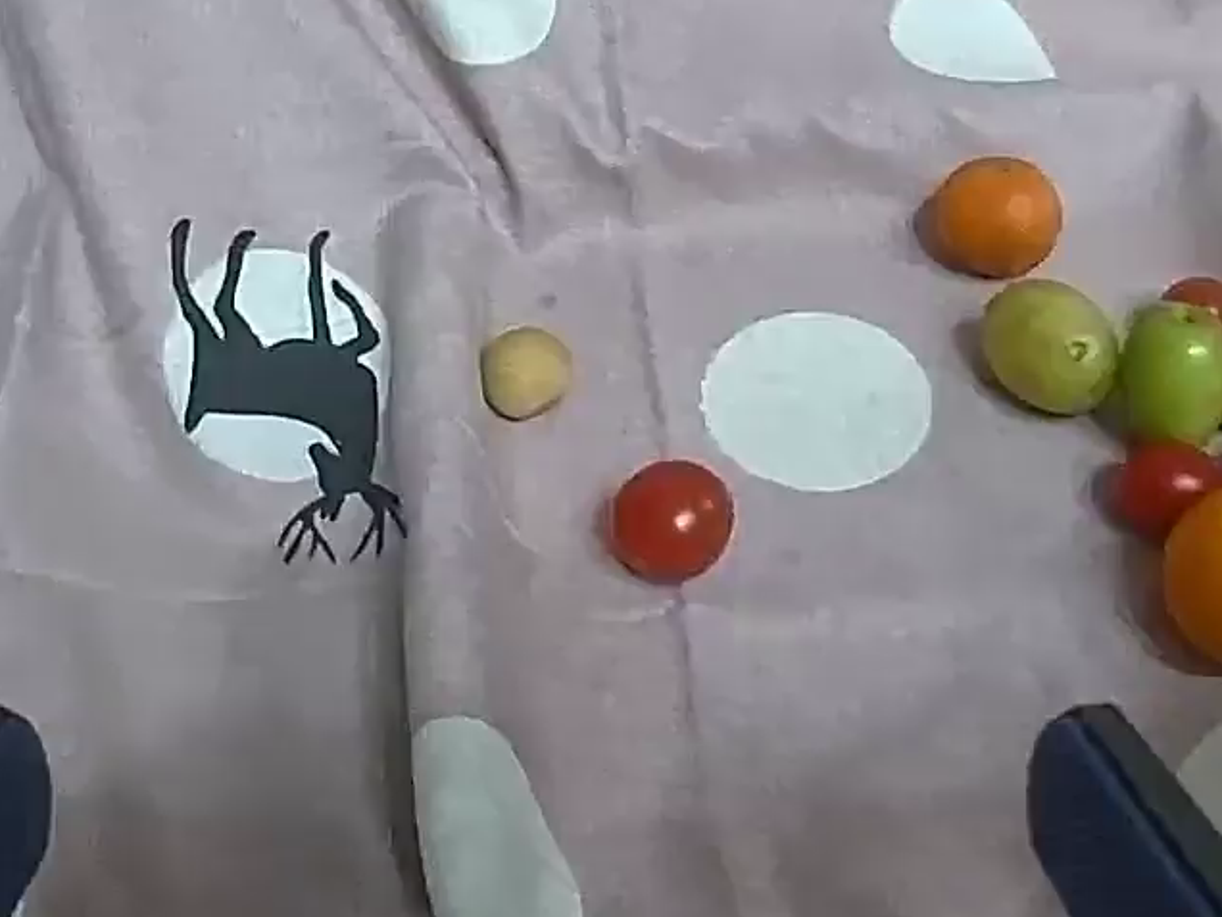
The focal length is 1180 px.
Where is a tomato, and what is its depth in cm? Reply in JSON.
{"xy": [671, 516], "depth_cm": 28.7}
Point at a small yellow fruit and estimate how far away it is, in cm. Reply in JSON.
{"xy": [523, 368], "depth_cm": 33.2}
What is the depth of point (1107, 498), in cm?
29.9
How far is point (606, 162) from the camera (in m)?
0.382
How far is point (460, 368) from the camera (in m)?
0.312
